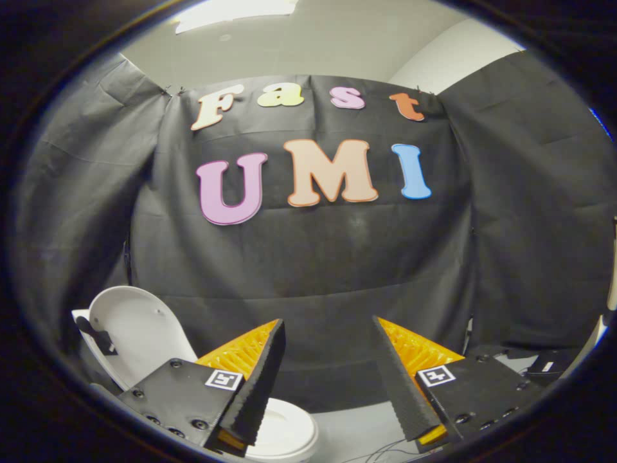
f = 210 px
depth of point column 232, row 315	67.5 centimetres
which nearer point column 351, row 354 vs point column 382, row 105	point column 351, row 354
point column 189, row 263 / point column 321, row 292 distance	50.4 centimetres
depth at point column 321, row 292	70.7 centimetres
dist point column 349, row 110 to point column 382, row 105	21.2 centimetres
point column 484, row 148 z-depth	72.5 centimetres
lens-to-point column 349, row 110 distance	82.5 centimetres
